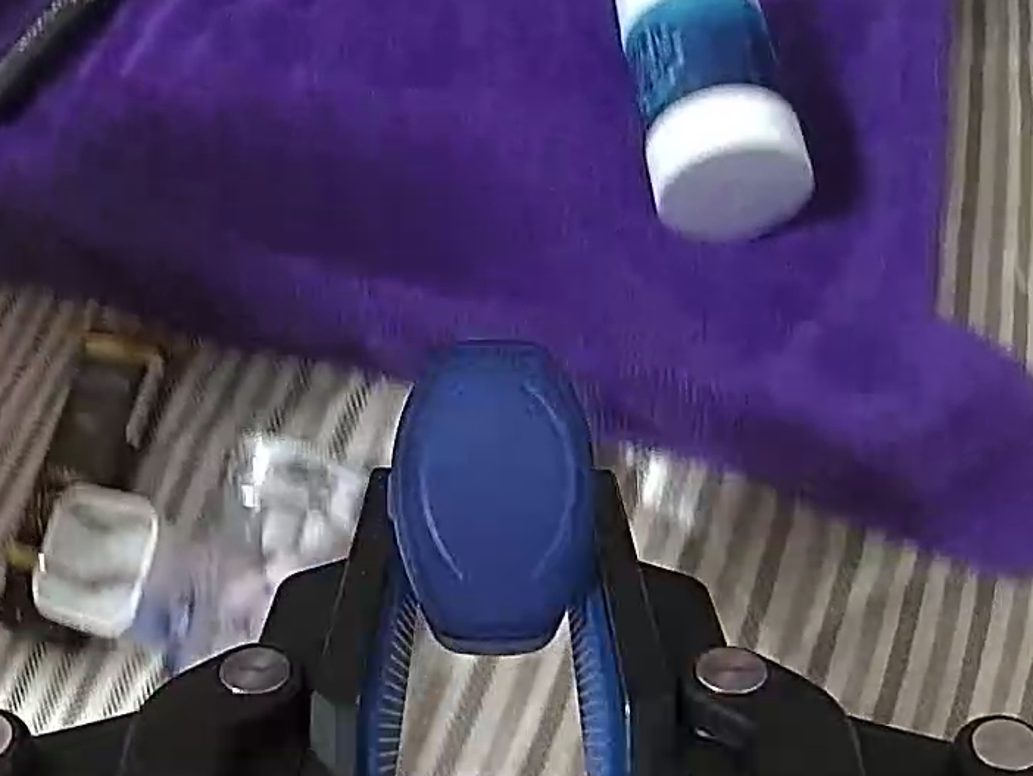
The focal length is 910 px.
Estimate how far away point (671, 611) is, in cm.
8.8
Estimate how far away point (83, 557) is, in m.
0.161
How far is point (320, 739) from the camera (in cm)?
7.0
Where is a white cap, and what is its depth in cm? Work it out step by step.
Pixel: (732, 171)
Endpoints: (652, 185), (805, 145)
Span in the image = √((805 - 652)² + (185 - 145)²) = 158 px
Physical span ≈ 3.4 cm
Distance from the camera = focal length × physical span / span in the image = 910 × 3.4 / 158 = 19.6 cm
